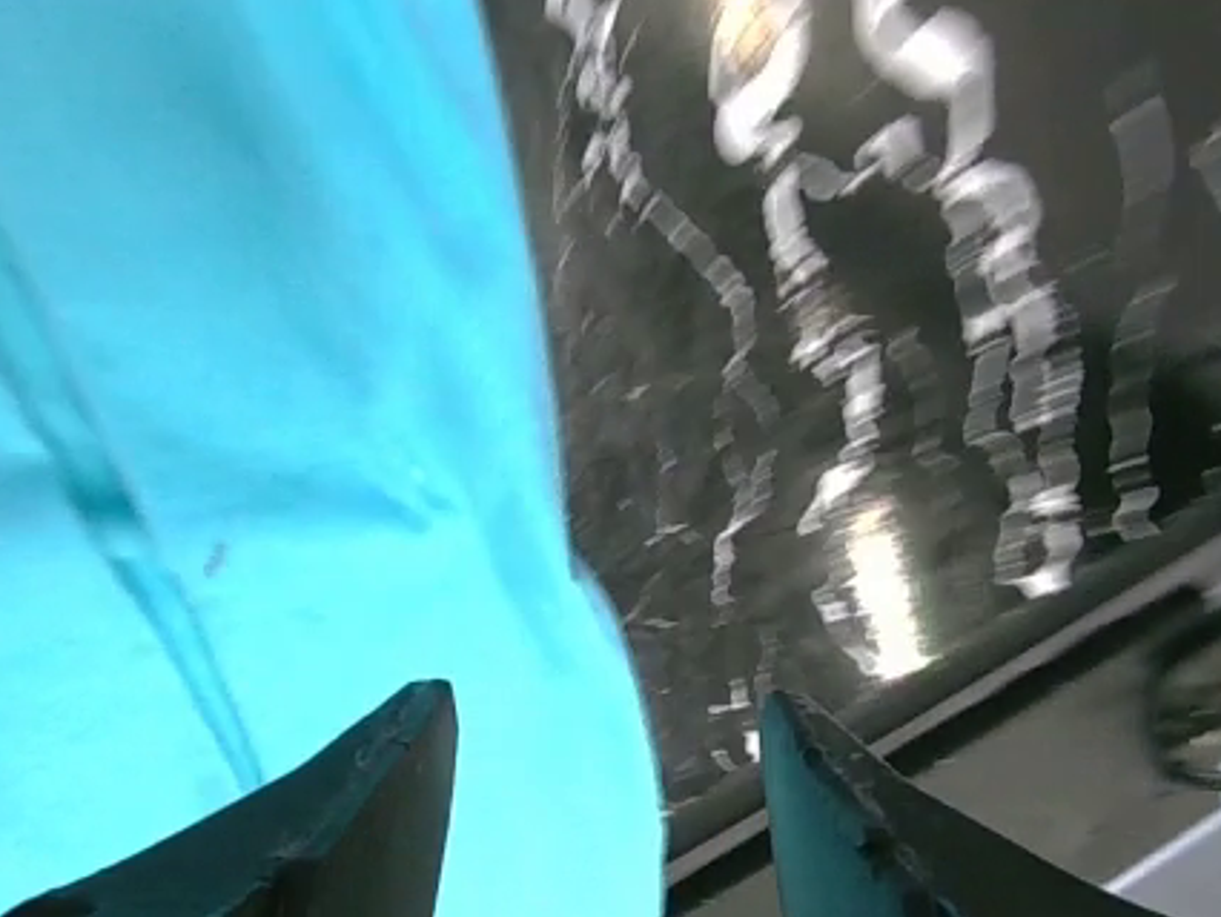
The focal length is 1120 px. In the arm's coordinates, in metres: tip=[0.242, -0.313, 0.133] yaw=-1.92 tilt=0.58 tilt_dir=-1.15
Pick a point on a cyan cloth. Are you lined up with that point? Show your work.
Cyan cloth: pixel (130, 448)
Spot straight below the gripper: (385, 435)
Offset right in the image ≈ -0.051 m
Offset up in the image ≈ 0.005 m
Image right, in the arm's axes = (cos(yaw), sin(yaw)) = (cos(-1.92), sin(-1.92)) = (-0.342, -0.940)
Image up, in the arm's axes = (-sin(yaw), cos(yaw)) = (0.940, -0.342)
Move = offset right · image right + offset up · image up = -0.051 · (-0.342, -0.940) + 0.005 · (0.940, -0.342) = (0.022, 0.046) m
Goal = tip + move = (0.242, -0.313) + (0.022, 0.046) = (0.264, -0.267) m
Distance to move = √(0.022² + 0.046²) = 0.051 m
Lined up (within 0.02 m)? 0.051 ≥ 0.02, so no
